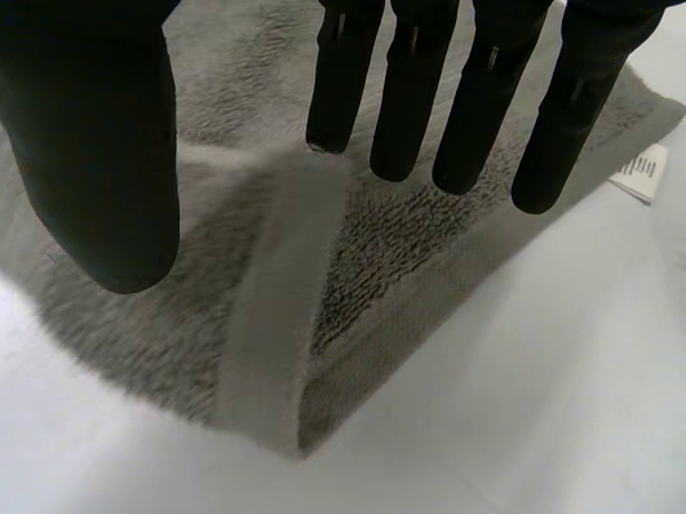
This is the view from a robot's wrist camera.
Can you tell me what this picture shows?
Black robotic fingers hover over a folded grey towel lying on a white surface.
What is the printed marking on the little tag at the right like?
Small lines of dark text
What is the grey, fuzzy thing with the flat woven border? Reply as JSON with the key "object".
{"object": "towel"}
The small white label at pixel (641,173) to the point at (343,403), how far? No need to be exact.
about 20 cm
